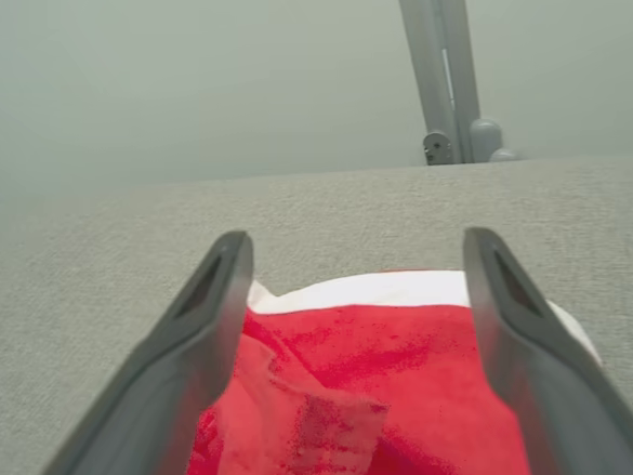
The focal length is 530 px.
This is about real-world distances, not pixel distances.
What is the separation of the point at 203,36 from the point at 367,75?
0.712ft

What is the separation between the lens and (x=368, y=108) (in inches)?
26.34

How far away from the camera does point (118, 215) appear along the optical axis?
0.465 meters

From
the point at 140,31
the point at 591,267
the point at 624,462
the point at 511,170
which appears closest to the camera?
the point at 624,462

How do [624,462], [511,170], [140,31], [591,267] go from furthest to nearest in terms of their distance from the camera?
[140,31] → [511,170] → [591,267] → [624,462]

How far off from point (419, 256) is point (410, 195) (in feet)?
0.228

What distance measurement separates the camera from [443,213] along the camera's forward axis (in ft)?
1.079

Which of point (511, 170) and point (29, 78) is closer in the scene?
point (511, 170)

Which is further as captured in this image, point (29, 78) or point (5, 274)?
point (29, 78)

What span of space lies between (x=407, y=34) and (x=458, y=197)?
0.315 meters

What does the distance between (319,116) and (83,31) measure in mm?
353

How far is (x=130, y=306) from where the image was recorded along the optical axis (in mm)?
347

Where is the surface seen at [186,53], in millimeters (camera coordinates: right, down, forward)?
(-172, -245, 698)

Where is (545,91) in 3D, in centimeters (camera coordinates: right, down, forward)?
(25.6, -16.3, 57.3)

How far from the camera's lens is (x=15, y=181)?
41.09 inches

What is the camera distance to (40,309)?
380 mm

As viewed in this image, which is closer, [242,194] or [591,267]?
[591,267]

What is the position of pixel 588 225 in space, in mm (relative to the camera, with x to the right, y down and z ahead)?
(147, -6, 282)

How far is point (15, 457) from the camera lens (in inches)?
11.01

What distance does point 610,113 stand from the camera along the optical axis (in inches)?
22.09

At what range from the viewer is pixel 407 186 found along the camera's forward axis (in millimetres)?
366

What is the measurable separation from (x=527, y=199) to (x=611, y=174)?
0.054m
